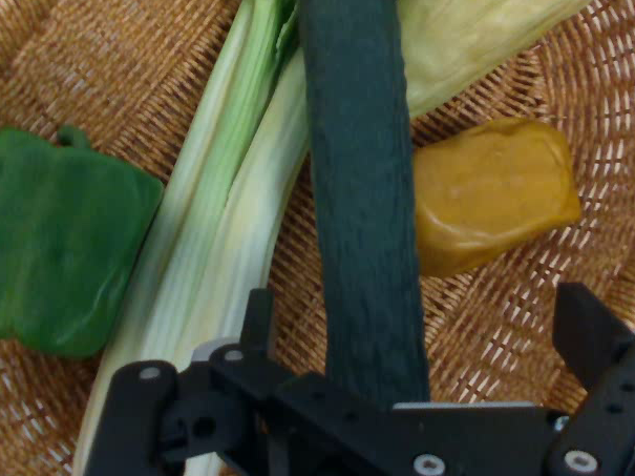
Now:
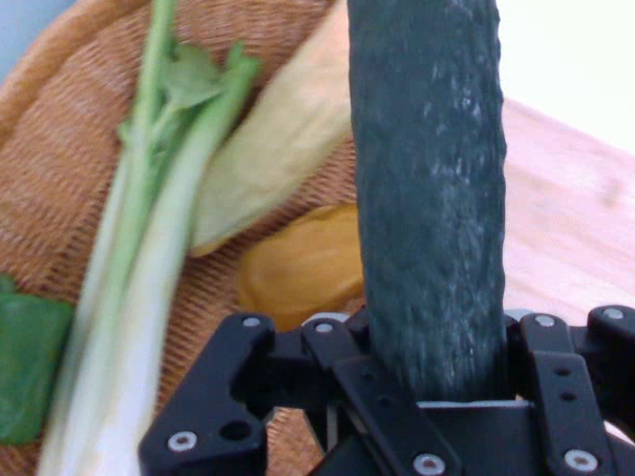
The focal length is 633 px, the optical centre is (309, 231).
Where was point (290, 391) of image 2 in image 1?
moved
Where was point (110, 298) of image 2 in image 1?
[211, 188]
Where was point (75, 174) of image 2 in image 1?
[174, 22]
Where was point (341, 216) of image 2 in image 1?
[529, 135]
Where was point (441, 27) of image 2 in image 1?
out of view
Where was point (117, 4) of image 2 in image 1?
out of view
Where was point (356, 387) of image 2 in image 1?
on the gripper
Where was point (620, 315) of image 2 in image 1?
out of view
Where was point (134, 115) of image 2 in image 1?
out of view
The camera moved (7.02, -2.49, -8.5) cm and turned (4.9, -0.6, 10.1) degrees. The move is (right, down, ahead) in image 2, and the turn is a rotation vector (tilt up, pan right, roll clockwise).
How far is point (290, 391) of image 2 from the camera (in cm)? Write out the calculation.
Match in image 1: it moved, so can't triangulate
Estimated depth ≈ 14.6 cm
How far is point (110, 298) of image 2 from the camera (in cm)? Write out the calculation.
Match in image 1: (211, 188)
Lens distortion: small
With the camera's turn undone = (211, 188) rotated by (-4.9, 0.6, -10.1) degrees = (217, 259)
Disparity in x = 217 − 110 = 107 px
Pixels from centre = 217 − 309 = -92 px
Depth = (focal length × move right − pixels from centre × move ahead) / disparity = (633 × 7.02 − (-92) × (-8.5)) / 107 = (4443.66 − 782) / 107 = 3661.66 / 107 = 34.2 cm
